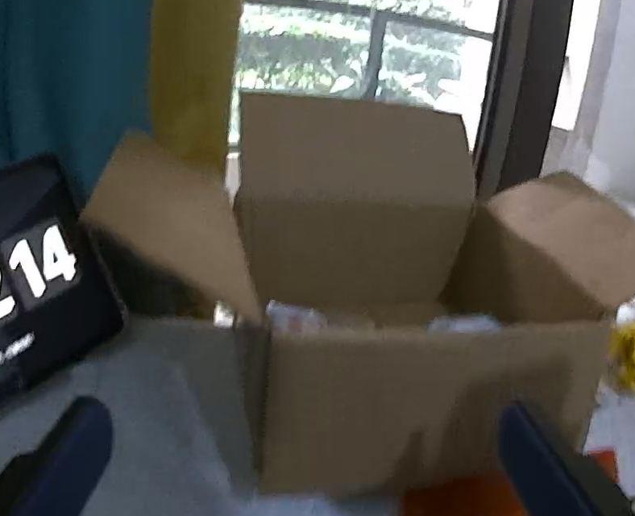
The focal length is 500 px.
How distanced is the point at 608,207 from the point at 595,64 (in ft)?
6.40

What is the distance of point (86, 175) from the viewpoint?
0.40 meters

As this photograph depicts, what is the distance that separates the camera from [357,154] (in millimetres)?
512

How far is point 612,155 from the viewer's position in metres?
2.06

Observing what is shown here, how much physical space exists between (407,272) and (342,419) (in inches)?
11.67

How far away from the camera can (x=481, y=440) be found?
1.006 ft

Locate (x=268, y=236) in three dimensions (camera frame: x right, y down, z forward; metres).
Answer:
(-0.049, -0.022, 0.494)

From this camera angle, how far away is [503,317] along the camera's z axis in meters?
0.47

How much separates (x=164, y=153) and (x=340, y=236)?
0.20m

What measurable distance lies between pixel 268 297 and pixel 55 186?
24.6cm

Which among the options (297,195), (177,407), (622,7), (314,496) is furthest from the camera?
(622,7)

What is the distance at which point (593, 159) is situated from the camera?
214.0cm

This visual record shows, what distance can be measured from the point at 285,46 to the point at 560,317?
1694mm

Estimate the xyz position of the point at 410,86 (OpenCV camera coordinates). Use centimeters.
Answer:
(39.8, -72.8, 198.9)

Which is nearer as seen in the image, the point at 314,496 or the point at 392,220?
the point at 314,496

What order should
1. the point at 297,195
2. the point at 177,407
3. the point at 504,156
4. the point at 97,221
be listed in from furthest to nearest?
the point at 504,156
the point at 297,195
the point at 177,407
the point at 97,221

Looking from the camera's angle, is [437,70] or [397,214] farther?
[437,70]

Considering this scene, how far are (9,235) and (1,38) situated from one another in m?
0.16

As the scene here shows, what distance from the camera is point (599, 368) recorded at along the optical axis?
329 millimetres

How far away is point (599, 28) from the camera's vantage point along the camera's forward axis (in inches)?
71.45

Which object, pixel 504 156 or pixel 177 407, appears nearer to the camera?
pixel 177 407

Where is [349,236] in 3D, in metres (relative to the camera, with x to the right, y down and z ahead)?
(0.033, -0.022, 0.514)

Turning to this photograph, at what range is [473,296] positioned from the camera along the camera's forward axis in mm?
525
